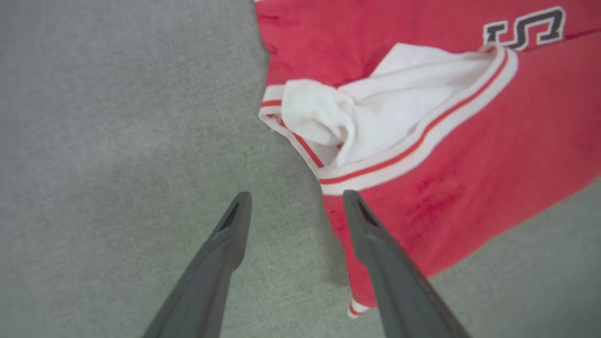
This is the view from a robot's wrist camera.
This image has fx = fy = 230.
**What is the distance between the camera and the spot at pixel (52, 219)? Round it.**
16 centimetres

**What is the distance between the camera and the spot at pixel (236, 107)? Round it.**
16 centimetres

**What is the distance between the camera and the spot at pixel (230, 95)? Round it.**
17 centimetres

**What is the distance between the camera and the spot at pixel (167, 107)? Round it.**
16 centimetres

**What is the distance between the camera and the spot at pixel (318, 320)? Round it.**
15 centimetres

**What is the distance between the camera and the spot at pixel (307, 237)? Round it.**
16 centimetres

